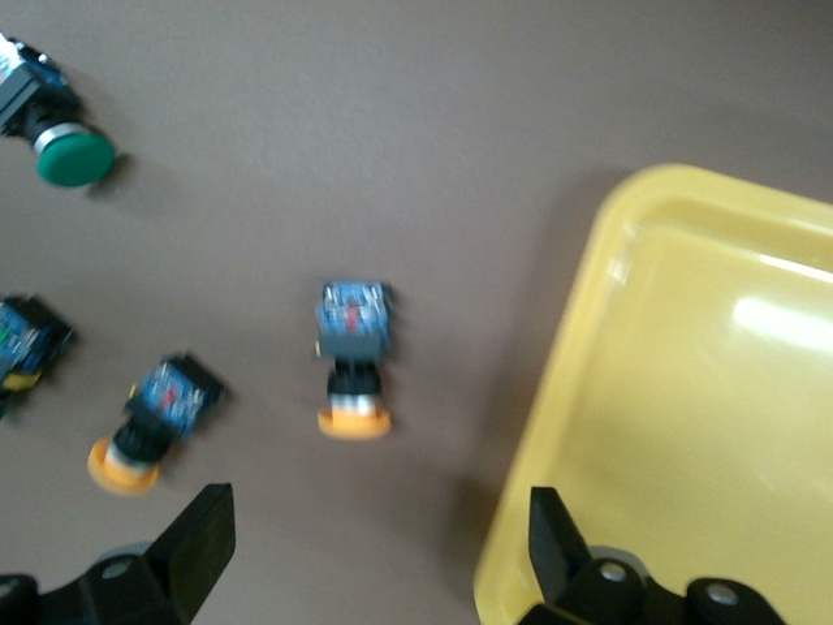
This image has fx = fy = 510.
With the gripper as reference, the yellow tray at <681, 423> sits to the right.
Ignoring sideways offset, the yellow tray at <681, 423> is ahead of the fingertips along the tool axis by 10.5 centimeters.
